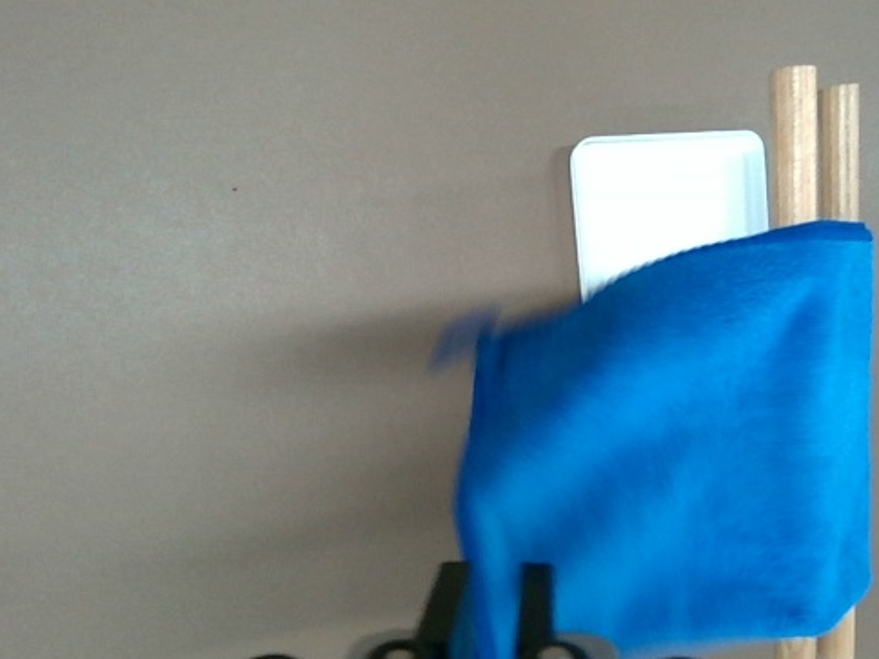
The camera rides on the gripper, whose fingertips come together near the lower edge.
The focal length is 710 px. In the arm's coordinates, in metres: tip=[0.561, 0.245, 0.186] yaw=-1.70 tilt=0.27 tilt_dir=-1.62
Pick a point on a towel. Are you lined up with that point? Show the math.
Towel: pixel (669, 436)
Spot straight below the gripper: (417, 469)
Gap right in the image ≈ 0.045 m
Gap up in the image ≈ 0.043 m
Image right, in the arm's axes = (cos(yaw), sin(yaw)) = (cos(-1.70), sin(-1.70)) = (-0.129, -0.992)
Image up, in the arm's axes = (-sin(yaw), cos(yaw)) = (0.992, -0.129)
Move = gap right × image right + gap up × image up = 0.045 × (-0.129, -0.992) + 0.043 × (0.992, -0.129) = (0.037, -0.050) m
Goal = tip + move = (0.561, 0.245) + (0.037, -0.050) = (0.598, 0.195) m
Length of the move = √(0.037² + (-0.050)²) = 0.062 m
Lined up (within 0.02 m)? 0.062 ≥ 0.02, so no
